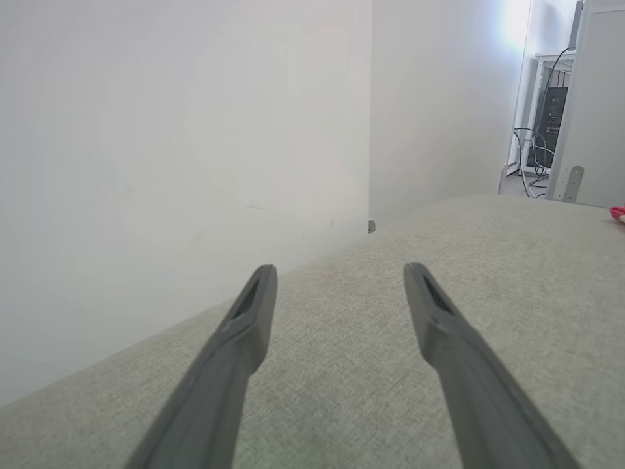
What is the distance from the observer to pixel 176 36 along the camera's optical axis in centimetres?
33.6

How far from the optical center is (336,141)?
0.538 meters

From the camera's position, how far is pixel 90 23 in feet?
0.933

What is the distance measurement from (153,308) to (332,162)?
0.339 m

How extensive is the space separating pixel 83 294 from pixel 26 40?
229 millimetres

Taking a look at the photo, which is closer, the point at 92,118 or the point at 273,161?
the point at 92,118

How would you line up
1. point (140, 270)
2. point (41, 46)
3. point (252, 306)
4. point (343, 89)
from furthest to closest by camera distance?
point (343, 89)
point (140, 270)
point (41, 46)
point (252, 306)

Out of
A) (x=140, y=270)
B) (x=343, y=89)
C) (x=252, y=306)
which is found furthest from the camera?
(x=343, y=89)

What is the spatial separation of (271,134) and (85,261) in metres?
0.262

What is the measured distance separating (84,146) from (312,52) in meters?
0.324

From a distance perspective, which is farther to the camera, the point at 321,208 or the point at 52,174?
the point at 321,208

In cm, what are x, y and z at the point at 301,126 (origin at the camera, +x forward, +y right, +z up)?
(47.9, -1.9, 16.4)

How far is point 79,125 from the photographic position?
300 mm

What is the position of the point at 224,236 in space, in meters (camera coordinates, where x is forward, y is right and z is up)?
(0.428, -0.115, -0.002)

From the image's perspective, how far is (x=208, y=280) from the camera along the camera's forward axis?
424 millimetres

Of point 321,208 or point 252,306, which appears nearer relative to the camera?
point 252,306

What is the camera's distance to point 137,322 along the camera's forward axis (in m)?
0.373

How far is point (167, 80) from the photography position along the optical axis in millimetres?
341

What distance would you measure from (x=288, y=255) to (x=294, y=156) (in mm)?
153

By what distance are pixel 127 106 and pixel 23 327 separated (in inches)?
8.94

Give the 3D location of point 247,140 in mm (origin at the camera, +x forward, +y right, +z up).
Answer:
(423, -86, 124)

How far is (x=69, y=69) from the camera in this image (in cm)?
28.4

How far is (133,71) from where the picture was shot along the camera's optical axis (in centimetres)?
31.8
